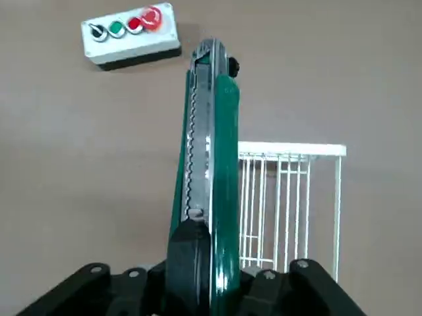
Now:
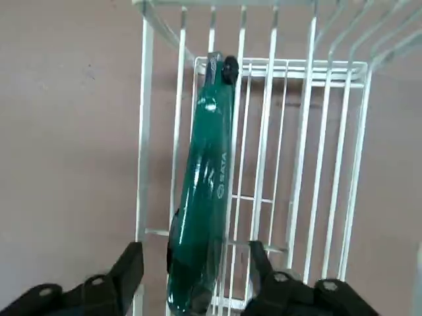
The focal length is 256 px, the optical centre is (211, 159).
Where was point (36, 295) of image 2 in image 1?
on the gripper
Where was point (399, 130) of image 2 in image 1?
[332, 189]
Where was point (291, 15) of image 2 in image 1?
[266, 124]
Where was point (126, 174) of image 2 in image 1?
[162, 222]
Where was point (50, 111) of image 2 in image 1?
[107, 180]
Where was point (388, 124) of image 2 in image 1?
[325, 186]
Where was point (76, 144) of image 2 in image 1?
[126, 203]
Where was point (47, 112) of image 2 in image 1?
[105, 181]
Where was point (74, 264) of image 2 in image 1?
hidden
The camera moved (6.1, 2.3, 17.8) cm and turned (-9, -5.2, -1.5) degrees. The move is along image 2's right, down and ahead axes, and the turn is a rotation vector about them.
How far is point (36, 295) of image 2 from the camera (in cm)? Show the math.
Match in image 1: it moves with the camera, so can't triangulate
Estimated depth ~ 9.5 cm
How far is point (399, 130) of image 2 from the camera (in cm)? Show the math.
Match in image 1: (332, 189)
Lens distortion: small
With the camera's turn undone = (332, 189) rotated by (9, 5.2, 1.5) degrees = (360, 153)
Parallax in x = 360 - 399 = -39 px
Pixels from centre = 360 - 211 = 149 px
Depth = (focal length * move right - pixels from centre * move ahead) / parallax = (256 * 6.1 - 149 * 17.8) / (-39) = (1561.6 - 2652.2) / (-39) = -1090.6 / (-39) = 28.0 cm
